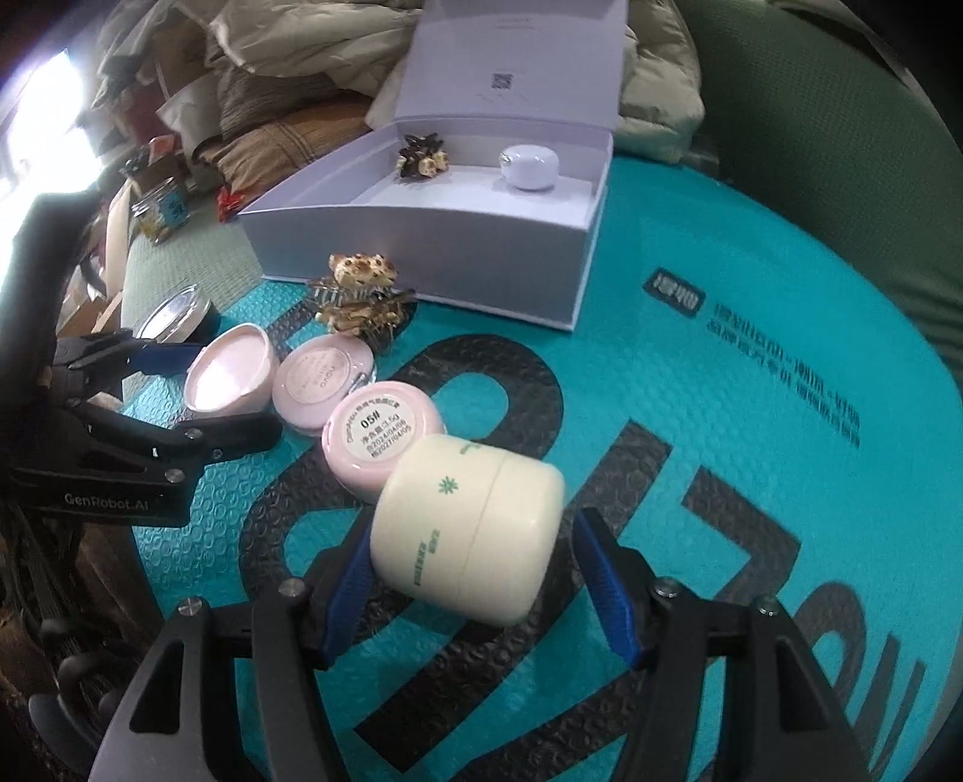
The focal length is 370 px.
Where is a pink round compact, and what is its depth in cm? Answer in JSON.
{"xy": [383, 419], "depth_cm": 13.9}
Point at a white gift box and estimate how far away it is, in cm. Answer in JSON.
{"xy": [466, 254], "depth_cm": 16.4}
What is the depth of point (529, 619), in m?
0.117
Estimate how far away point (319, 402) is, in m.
0.157
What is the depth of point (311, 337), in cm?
19.1
